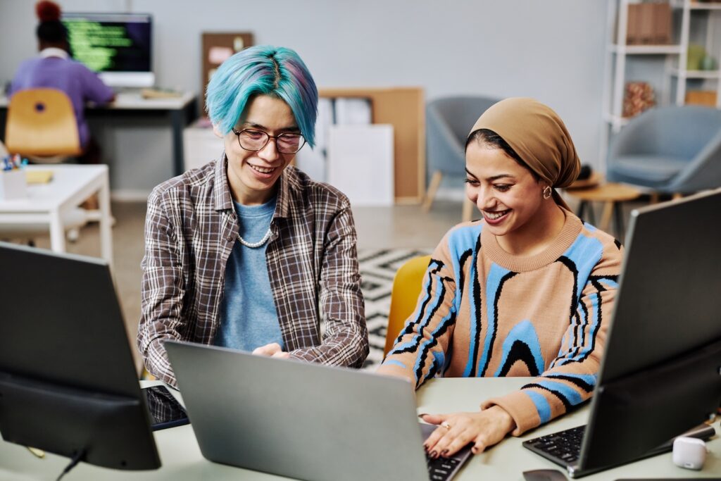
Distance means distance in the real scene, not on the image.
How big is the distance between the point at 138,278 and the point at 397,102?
247 cm

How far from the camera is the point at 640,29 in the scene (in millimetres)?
5410

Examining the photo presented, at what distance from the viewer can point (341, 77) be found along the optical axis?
233 inches

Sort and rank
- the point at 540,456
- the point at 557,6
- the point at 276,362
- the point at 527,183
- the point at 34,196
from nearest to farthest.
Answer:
the point at 276,362, the point at 540,456, the point at 527,183, the point at 34,196, the point at 557,6

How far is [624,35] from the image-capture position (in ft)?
17.8

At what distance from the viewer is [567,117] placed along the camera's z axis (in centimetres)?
593

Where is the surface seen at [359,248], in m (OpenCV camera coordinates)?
(-0.01, 0.05, 4.80)

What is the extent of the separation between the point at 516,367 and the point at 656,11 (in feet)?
14.3

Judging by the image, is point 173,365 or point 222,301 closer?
point 173,365

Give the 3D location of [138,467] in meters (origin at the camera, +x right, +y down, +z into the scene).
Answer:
(-0.29, 0.30, 1.09)

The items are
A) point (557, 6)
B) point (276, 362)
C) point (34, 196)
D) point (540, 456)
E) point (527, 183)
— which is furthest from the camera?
point (557, 6)

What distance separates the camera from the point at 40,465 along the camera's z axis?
1255 millimetres

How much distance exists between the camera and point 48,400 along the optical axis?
1097mm

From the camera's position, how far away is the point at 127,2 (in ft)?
18.9

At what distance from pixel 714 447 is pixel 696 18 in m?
5.05

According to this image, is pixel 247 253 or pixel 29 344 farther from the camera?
pixel 247 253

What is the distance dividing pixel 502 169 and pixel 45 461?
92cm

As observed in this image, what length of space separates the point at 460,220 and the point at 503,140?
3957 millimetres

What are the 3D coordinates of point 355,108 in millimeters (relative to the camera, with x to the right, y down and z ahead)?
(-32, -937, 5902)

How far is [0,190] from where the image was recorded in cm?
308

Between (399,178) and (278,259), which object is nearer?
(278,259)

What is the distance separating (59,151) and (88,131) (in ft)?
1.85

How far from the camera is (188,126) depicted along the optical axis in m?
5.84
